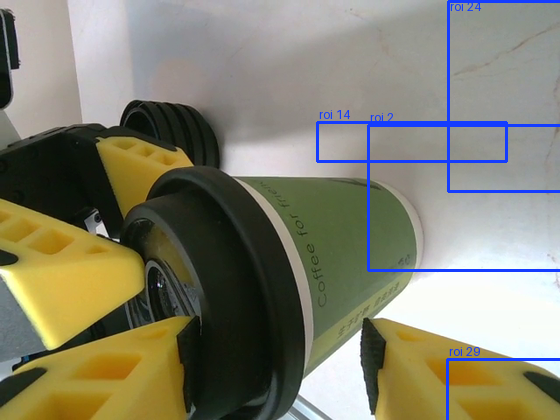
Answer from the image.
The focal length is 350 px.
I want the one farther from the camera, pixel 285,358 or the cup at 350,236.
The cup at 350,236
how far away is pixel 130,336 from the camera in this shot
7.7 centimeters
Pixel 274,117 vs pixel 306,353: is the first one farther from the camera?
Yes
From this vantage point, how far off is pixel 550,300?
13.1 centimeters
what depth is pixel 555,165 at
12.4 centimeters
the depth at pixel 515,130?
13.1 centimeters
